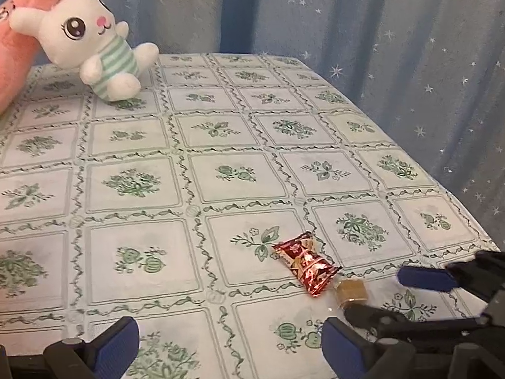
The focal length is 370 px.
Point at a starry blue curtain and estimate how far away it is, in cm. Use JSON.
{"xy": [440, 43], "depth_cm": 63.6}
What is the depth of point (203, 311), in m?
0.252
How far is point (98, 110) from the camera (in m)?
0.427
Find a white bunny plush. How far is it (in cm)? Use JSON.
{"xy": [92, 43], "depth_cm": 37.9}
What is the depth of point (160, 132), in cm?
40.1
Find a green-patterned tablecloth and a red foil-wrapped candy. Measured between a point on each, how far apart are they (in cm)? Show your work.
Green-patterned tablecloth: pixel (142, 227), depth ≈ 29.8 cm
Red foil-wrapped candy: pixel (307, 264), depth ≈ 27.8 cm
Difference across the image ≈ 13.4 cm
Depth difference = 29.8 - 27.8 = 2.0 cm
Total distance = sqrt(difference across the image^2 + depth difference^2) = sqrt(13.4^2 + 2.0^2) = 13.5 cm
